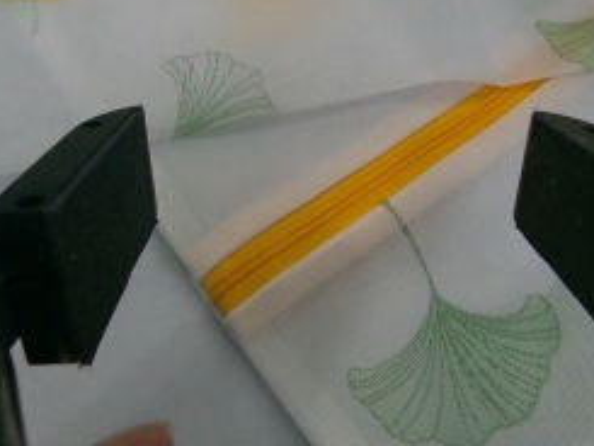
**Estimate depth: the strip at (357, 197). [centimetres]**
Maybe 14.8 centimetres.

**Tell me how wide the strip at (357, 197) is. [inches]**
Probably around 0.5 inches.

